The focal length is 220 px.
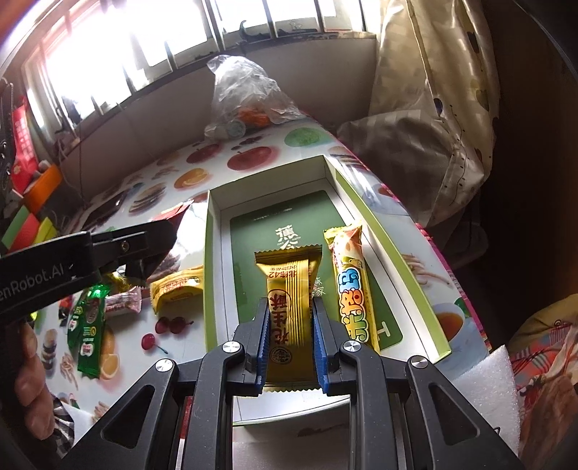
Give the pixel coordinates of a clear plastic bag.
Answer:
(249, 97)

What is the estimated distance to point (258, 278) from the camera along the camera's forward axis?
0.199 m

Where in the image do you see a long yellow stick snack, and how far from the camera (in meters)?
(352, 289), 0.147 meters

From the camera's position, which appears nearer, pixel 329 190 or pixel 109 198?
pixel 329 190

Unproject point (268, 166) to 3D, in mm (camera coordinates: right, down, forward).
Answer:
(-30, -124, 331)

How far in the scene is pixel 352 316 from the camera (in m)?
0.136

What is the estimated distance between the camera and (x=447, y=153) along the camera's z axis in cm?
40.0

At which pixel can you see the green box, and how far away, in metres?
[213,253], 0.206 metres

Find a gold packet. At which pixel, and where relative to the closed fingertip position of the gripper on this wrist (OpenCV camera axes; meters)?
(289, 289), offset (-0.001, -0.015, -0.019)

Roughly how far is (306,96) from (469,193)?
1.614ft

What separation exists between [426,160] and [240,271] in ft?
1.599

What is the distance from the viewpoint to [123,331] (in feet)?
0.620

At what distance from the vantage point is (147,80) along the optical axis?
403 mm

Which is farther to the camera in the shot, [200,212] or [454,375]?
[200,212]

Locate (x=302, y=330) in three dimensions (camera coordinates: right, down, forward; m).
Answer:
(0.007, 0.040, 0.100)

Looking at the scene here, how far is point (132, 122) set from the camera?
45.1cm

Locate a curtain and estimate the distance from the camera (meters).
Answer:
(432, 109), 0.391 meters

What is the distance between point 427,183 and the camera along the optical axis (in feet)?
1.433

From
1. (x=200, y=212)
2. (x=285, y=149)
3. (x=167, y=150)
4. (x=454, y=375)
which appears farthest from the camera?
(x=167, y=150)

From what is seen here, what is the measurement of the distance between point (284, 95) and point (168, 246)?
415 mm

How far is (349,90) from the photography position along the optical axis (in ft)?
1.707

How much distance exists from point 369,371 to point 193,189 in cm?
35.9
